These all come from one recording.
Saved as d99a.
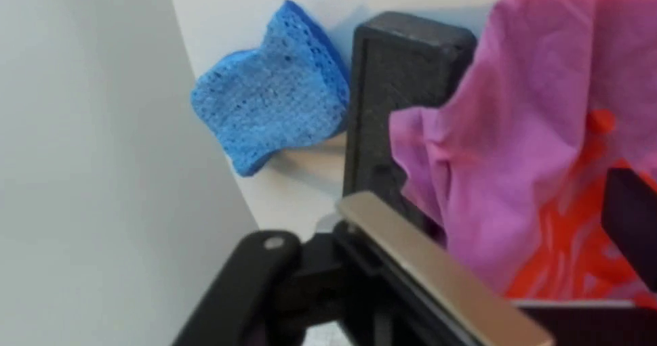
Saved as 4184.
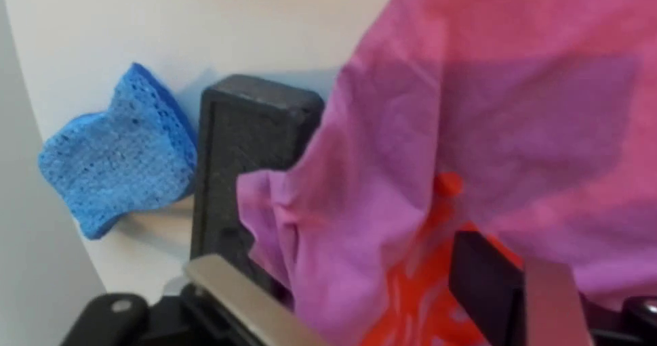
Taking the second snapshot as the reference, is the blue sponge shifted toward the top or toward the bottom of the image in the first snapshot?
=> toward the top
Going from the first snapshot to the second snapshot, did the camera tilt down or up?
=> up
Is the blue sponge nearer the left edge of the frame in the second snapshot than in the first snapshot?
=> yes
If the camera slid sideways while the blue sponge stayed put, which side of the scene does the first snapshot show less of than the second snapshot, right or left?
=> right
